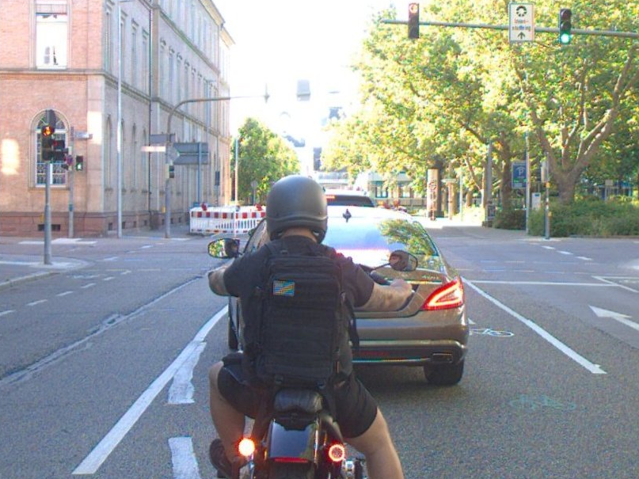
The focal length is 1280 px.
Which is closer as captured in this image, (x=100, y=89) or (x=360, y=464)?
(x=360, y=464)

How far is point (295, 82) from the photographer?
51639 millimetres

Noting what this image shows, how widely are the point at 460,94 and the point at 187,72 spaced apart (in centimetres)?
1569

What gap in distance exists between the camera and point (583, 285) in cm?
2393

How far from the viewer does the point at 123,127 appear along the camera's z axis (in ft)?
176

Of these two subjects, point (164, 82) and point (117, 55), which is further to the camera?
point (164, 82)

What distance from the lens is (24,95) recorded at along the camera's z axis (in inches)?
1905

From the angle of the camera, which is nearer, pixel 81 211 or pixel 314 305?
pixel 314 305

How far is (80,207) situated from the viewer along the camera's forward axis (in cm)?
4848

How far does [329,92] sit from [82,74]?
9.88 meters

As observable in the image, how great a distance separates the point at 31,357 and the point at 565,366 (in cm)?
530

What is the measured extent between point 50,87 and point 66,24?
2.40 metres

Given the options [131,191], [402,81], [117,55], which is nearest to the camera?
[117,55]

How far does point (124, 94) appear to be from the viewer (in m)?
53.4

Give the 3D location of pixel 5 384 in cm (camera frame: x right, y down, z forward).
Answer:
(-270, 119, 1114)

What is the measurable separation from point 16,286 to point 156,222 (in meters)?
36.9

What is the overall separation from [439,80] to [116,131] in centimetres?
2357

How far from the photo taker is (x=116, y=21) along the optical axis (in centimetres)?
5146

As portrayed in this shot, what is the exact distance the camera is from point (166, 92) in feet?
210

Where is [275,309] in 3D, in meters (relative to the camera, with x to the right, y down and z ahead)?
(-0.17, 0.25, 4.86)

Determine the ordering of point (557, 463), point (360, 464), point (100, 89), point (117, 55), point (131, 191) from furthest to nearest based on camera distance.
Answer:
1. point (131, 191)
2. point (117, 55)
3. point (100, 89)
4. point (557, 463)
5. point (360, 464)

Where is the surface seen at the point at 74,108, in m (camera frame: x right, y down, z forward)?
(-9.20, -4.69, 48.37)

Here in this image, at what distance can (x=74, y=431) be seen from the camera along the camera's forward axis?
8.73 m
